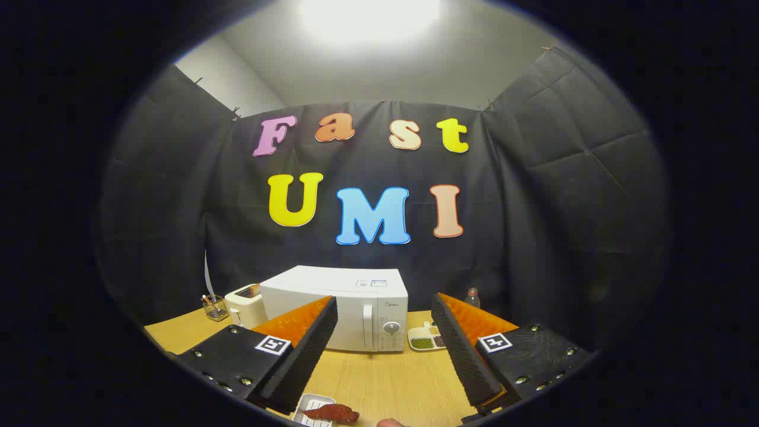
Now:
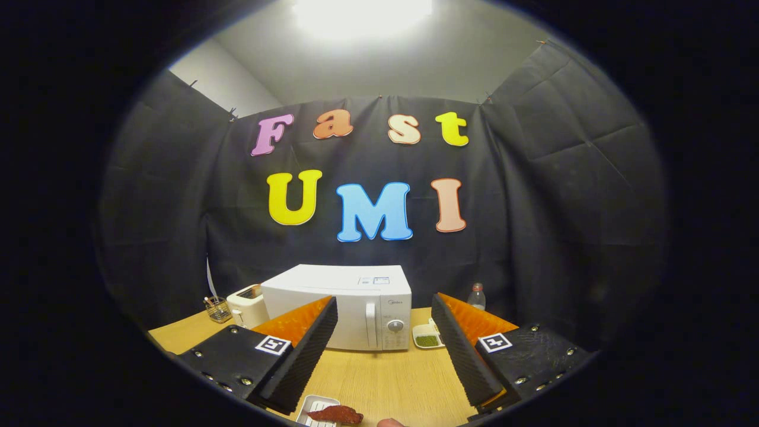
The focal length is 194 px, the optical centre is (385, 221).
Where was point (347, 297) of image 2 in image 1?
[345, 298]
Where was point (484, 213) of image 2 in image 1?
[482, 219]
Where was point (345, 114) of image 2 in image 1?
[348, 118]
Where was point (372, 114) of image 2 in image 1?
[374, 118]
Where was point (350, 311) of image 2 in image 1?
[348, 312]
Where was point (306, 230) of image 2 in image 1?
[306, 232]
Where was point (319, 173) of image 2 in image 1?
[320, 176]
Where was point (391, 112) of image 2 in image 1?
[393, 117]
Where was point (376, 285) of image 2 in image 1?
[373, 288]
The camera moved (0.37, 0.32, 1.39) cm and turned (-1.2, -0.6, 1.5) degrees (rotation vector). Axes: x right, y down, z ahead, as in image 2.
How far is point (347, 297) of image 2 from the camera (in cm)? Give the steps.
Match in image 1: (345, 298)
Lens distortion: too large to triangulate
Estimated depth ~ 39.5 cm
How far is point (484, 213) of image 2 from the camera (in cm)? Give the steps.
Match in image 1: (482, 219)
Lens distortion: too large to triangulate
Estimated depth ~ 83.5 cm
